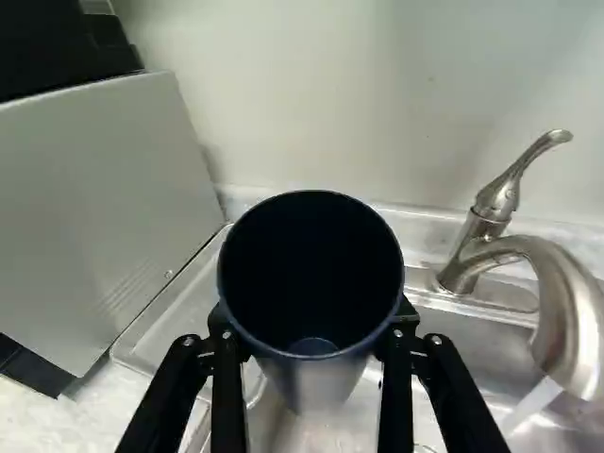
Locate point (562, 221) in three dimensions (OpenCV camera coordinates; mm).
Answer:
(438, -26, 380)

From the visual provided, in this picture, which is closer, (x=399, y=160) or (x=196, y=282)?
(x=399, y=160)

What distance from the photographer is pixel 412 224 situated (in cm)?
43.6

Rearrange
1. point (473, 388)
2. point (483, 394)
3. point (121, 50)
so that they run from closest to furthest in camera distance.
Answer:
point (473, 388) < point (121, 50) < point (483, 394)

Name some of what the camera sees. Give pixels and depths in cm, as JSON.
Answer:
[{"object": "cup", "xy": [311, 274], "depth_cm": 16.6}]

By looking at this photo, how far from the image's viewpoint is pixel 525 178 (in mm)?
358

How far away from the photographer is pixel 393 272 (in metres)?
0.11

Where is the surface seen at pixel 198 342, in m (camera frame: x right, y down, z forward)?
(-0.061, 0.057, 0.121)

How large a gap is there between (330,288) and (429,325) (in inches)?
12.63

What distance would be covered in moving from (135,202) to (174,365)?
29.5 cm

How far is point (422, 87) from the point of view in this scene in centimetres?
32.3

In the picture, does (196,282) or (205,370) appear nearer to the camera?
(205,370)

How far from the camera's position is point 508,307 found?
0.36 m

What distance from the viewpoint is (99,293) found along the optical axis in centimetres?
28.7

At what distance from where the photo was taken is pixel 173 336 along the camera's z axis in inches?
13.76

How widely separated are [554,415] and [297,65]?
0.75m

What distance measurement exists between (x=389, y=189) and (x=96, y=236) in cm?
45.4

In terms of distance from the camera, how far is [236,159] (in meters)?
0.49
